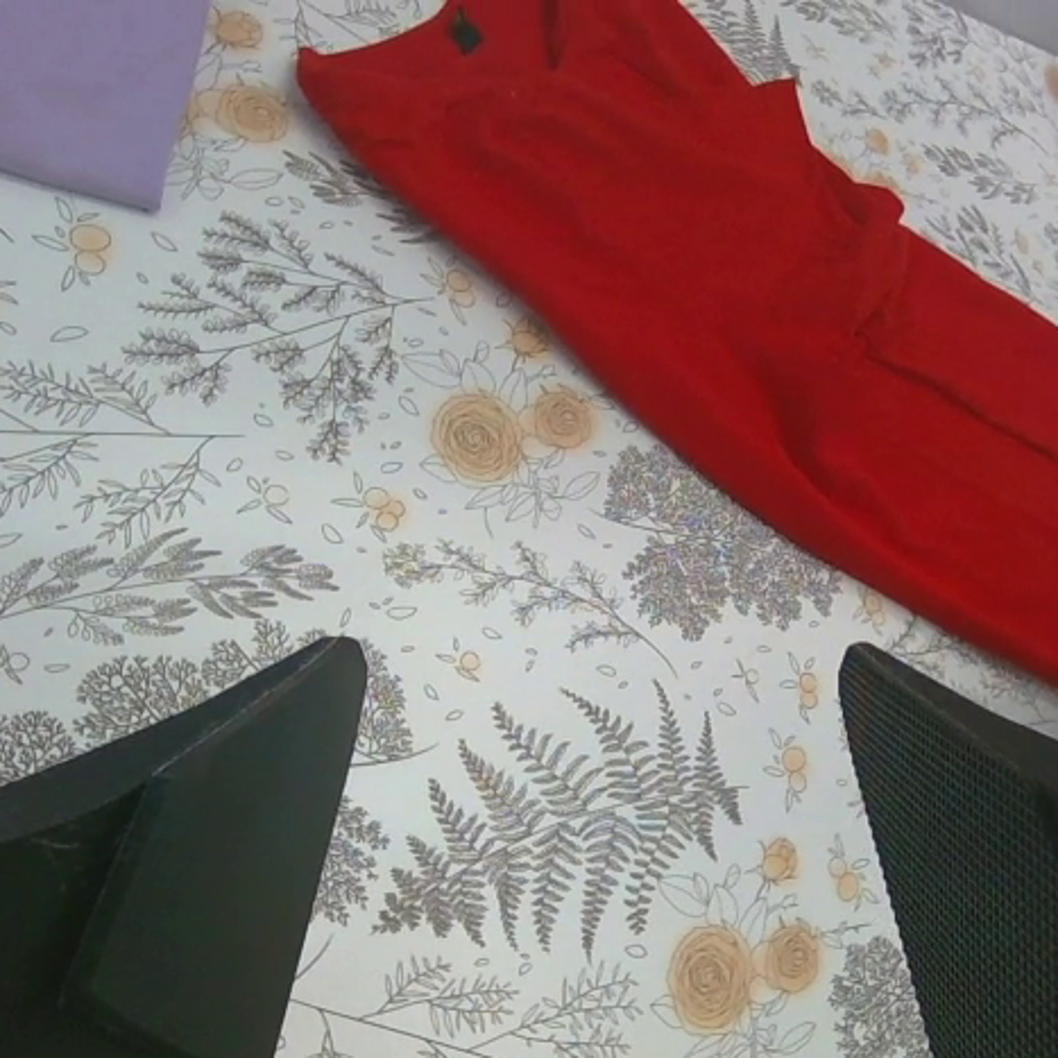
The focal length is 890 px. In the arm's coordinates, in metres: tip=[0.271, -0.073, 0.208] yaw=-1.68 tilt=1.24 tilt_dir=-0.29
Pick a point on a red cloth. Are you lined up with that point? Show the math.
Red cloth: at (889, 408)
Spot straight below the gripper: (343, 755)
Error right in the image ≈ 0.265 m
Error up in the image ≈ 0.191 m
Image right, in the arm's axes = (cos(yaw), sin(yaw)) = (cos(-1.68), sin(-1.68)) = (-0.109, -0.994)
Image up, in the arm's axes = (-sin(yaw), cos(yaw)) = (0.994, -0.109)
Move = error right × image right + error up × image up = 0.265 × (-0.109, -0.994) + 0.191 × (0.994, -0.109) = (0.161, -0.284) m
New position = tip + move = (0.271, -0.073) + (0.161, -0.284) = (0.432, -0.357) m
Distance to move = √(0.161² + (-0.284)²) = 0.326 m
Lined up (within 0.02 m)? 0.326 ≥ 0.02, so no
